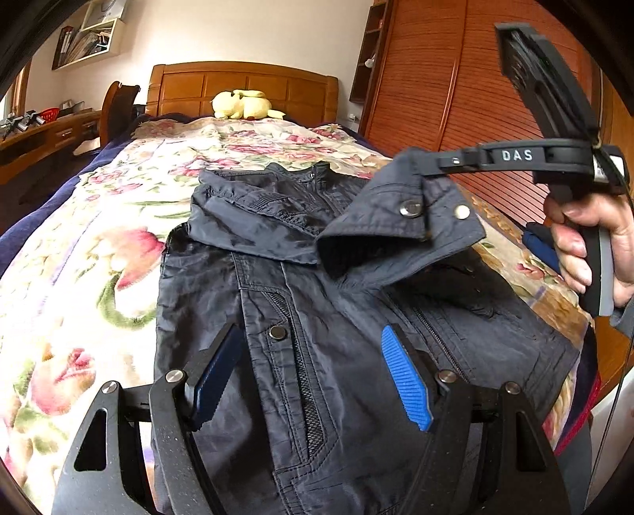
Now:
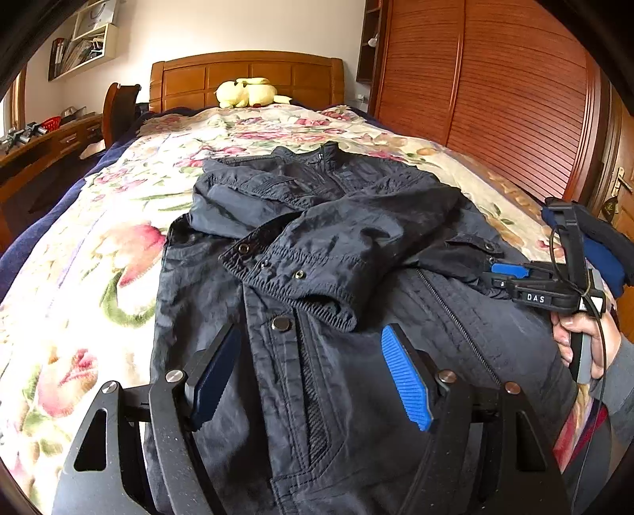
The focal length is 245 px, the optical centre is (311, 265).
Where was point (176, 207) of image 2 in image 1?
[172, 215]
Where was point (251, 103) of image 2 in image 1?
[245, 115]
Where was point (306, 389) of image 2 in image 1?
[302, 391]
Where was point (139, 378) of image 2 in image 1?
[139, 379]
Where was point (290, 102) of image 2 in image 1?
[283, 117]
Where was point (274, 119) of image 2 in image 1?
[266, 134]
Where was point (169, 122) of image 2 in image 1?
[164, 127]
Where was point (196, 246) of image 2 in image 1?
[195, 255]
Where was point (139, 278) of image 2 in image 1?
[137, 282]
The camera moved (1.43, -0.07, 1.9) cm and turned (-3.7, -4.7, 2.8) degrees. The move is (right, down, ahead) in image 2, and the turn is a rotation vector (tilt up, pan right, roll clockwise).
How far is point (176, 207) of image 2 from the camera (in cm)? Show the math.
Same point in image 1: (172, 215)
Lens distortion: too large to triangulate
Depth ≈ 34.3 cm
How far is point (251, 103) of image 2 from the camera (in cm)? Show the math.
Same point in image 1: (245, 115)
Lens distortion: too large to triangulate
Depth ≈ 122.8 cm
